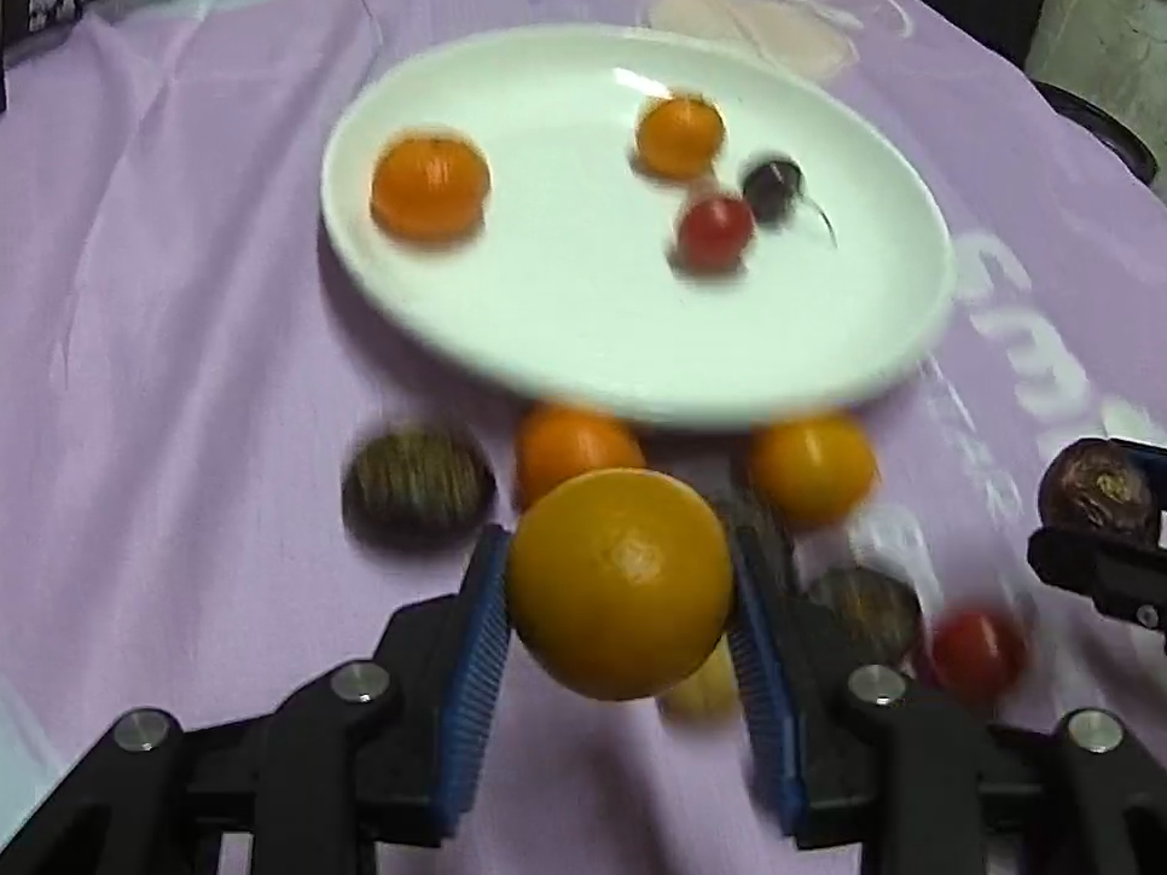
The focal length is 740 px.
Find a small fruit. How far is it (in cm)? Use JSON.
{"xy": [617, 566], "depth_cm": 9.7}
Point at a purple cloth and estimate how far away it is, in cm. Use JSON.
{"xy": [61, 390], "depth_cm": 20.7}
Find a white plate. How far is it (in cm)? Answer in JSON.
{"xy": [564, 299], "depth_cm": 26.9}
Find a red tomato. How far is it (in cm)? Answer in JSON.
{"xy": [980, 653], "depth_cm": 17.5}
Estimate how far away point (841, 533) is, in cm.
22.4
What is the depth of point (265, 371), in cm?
22.5
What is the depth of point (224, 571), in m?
0.178
